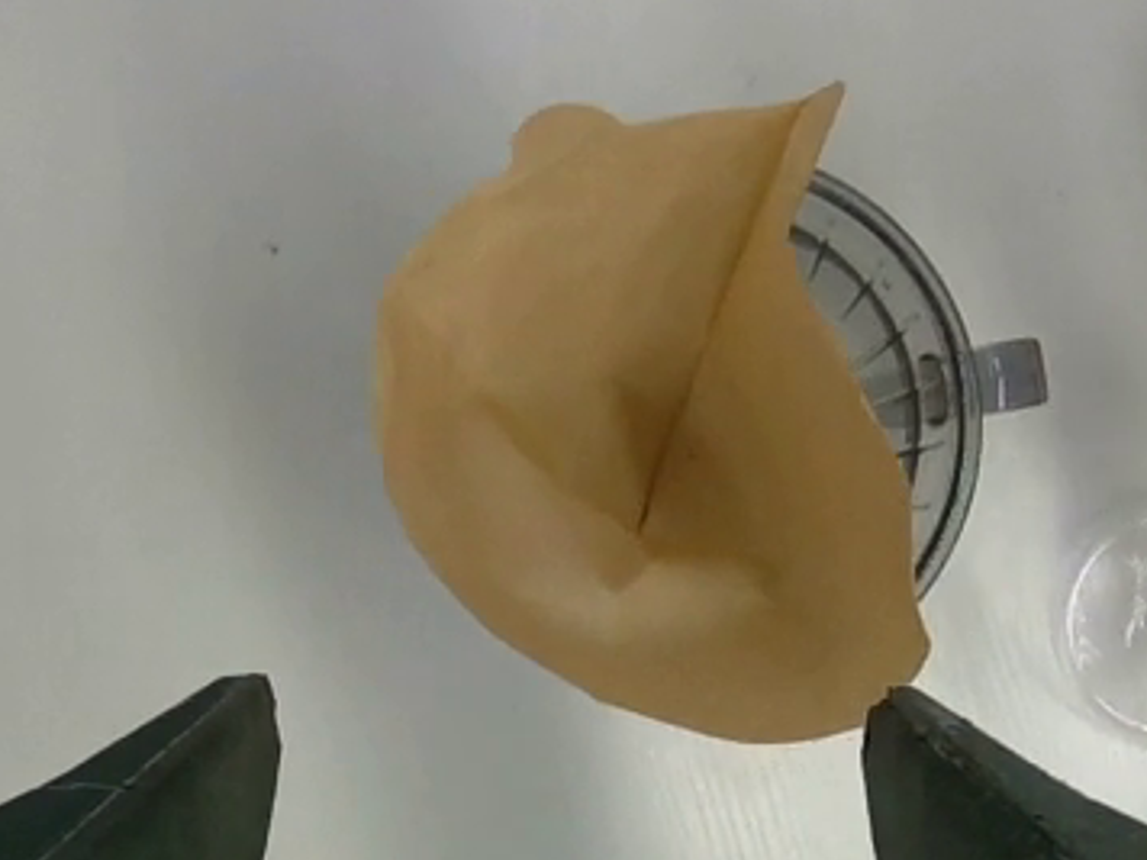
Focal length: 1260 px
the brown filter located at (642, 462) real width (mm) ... 81
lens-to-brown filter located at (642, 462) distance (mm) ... 288
